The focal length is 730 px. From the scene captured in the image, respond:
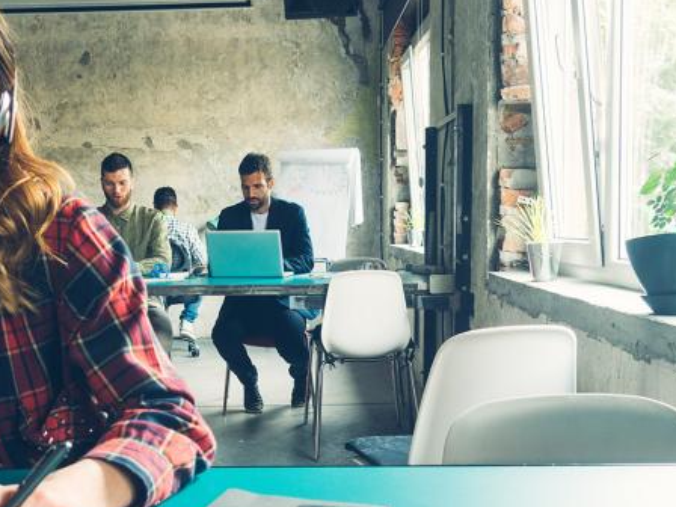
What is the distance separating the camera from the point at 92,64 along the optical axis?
7.62 metres

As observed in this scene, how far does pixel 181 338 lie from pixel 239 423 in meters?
3.05

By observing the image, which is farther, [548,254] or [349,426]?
[349,426]

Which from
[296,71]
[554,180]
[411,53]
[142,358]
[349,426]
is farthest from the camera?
[296,71]

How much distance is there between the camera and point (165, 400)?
39.8 inches

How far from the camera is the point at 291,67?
7.50 meters

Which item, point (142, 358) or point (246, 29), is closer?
point (142, 358)

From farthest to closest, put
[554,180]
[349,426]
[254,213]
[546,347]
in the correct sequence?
[254,213]
[349,426]
[554,180]
[546,347]

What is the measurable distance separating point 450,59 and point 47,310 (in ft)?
11.5

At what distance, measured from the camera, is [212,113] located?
7541 mm

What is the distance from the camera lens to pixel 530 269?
10.5 ft

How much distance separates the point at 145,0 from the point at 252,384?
3982 millimetres

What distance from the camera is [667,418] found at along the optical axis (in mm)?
1138

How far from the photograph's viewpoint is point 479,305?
368 cm

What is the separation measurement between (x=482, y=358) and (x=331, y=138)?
234 inches

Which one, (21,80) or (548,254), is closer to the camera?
(21,80)

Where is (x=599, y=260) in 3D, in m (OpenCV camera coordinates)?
(1.00, 0.03, 2.74)

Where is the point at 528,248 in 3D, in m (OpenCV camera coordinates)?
(0.78, -0.02, 2.93)

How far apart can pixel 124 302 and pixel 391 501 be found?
1.71 ft

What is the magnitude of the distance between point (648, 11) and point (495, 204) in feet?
3.99

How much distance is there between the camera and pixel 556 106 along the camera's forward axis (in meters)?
3.25

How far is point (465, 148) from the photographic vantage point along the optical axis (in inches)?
146

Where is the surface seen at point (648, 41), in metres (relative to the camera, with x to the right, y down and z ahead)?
(1.06, -0.72, 2.44)
